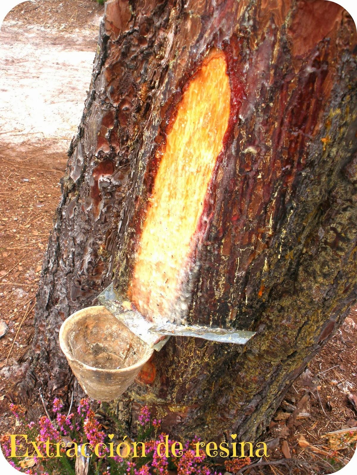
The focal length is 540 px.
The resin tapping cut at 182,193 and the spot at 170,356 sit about 302 mm from each other.
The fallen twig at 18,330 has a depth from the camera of 1319 mm.
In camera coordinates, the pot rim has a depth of 790 mm.
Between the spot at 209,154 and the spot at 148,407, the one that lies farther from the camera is the spot at 148,407.
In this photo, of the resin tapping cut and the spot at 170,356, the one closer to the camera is the resin tapping cut.
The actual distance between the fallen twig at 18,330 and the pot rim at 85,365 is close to 588 mm.
